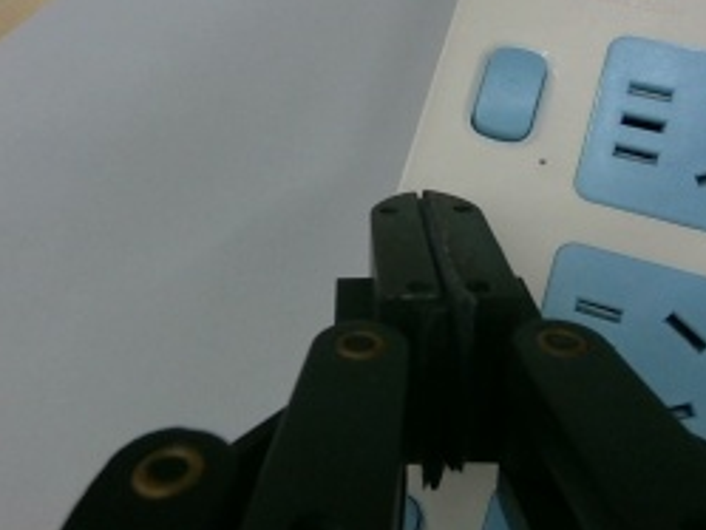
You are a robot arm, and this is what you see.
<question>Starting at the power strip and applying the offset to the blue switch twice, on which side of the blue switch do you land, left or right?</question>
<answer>left</answer>
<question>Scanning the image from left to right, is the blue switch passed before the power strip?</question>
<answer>yes</answer>
